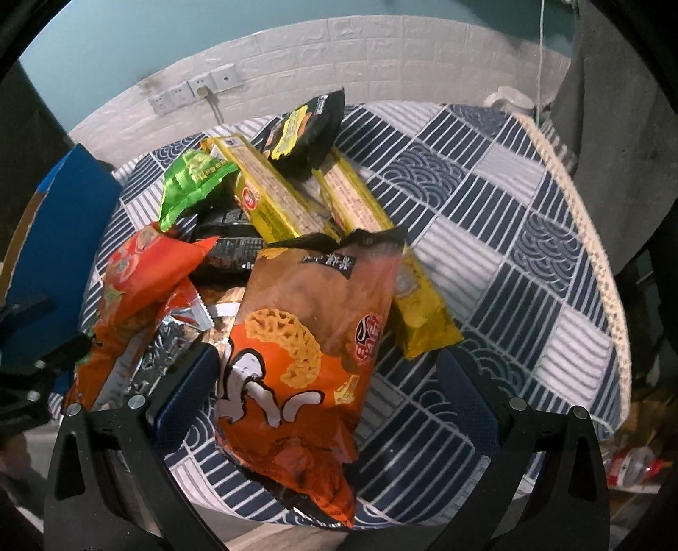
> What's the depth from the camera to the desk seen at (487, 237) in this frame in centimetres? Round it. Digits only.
20
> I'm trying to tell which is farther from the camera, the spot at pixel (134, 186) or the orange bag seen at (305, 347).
spot at pixel (134, 186)
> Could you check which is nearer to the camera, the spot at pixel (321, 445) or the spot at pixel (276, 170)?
spot at pixel (321, 445)
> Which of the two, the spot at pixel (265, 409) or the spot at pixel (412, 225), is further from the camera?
spot at pixel (412, 225)
